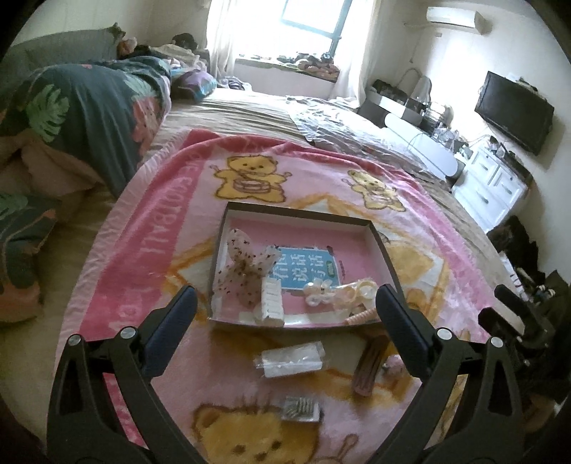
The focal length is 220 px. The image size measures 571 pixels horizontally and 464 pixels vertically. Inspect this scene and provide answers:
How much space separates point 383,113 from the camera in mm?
2164

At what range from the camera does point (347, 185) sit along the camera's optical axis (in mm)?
616

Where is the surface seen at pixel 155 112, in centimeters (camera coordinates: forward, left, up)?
(40.7, 30.9, 27.4)

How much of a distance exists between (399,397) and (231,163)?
0.626 metres

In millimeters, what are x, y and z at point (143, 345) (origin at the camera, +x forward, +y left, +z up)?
(60, 52, -44)

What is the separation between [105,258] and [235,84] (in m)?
2.285

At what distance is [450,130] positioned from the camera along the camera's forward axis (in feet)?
5.252

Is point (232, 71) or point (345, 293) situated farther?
point (232, 71)

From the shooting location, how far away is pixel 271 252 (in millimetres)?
311

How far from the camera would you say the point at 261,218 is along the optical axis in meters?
0.417

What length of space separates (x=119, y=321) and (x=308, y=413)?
0.888 ft

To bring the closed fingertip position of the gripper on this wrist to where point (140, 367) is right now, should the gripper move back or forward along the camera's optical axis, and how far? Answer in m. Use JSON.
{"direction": "back", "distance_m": 0.079}

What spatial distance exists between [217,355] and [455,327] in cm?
45.3

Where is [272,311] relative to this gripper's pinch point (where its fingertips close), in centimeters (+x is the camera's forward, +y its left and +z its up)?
(12.3, 1.5, -6.7)

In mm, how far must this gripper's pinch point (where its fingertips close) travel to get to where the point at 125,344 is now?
95

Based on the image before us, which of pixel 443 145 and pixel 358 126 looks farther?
pixel 443 145

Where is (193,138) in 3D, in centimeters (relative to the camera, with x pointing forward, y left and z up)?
(57.4, 27.0, 26.3)

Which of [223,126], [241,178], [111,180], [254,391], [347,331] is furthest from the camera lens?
[223,126]

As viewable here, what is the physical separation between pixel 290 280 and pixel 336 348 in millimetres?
129

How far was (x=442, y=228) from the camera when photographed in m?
0.587

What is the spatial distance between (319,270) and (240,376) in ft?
0.705

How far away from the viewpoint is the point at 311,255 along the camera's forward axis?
0.386 meters

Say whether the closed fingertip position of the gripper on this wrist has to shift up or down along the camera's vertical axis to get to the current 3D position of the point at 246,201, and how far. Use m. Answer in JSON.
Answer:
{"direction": "up", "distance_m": 0.090}

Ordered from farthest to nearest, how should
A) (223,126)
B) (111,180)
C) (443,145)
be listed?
(443,145), (223,126), (111,180)

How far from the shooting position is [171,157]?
1.610 ft

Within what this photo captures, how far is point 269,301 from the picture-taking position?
0.265m

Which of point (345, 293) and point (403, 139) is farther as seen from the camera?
point (403, 139)
